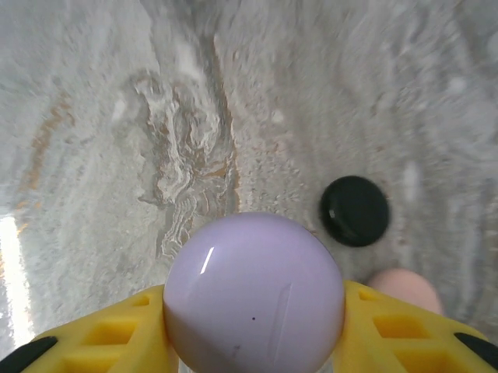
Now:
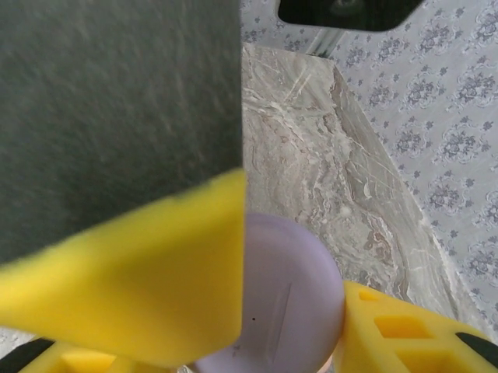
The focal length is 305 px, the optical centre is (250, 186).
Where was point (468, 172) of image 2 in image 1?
out of view
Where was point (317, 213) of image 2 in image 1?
[409, 95]
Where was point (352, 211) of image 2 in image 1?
[469, 85]
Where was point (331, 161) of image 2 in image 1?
[430, 4]
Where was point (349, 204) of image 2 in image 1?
[464, 75]
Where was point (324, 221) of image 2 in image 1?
[421, 107]
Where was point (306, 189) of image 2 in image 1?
[389, 58]
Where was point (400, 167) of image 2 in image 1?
out of view
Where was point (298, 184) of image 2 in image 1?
[374, 52]
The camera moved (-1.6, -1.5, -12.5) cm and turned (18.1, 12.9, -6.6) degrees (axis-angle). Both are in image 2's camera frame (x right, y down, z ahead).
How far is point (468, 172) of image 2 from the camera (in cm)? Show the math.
In image 1: out of view, so can't triangulate
Depth by eye ≈ 46.4 cm
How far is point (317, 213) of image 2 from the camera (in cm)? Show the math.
In image 1: (409, 95)
Lens distortion: small
Without the rotation = (409, 95) rotated by (-18.1, -12.9, 6.6) degrees = (329, 210)
Disparity in x = 329 - 317 = 12 px
Pixels from centre = 329 - 250 = 79 px
Depth = (focal length × move right - pixels from centre × move ahead) / disparity = (305 × (-1.6) - 79 × (-12.5)) / 12 = (-488 - (-987.5)) / 12 = 499.5 / 12 = 41.6 cm
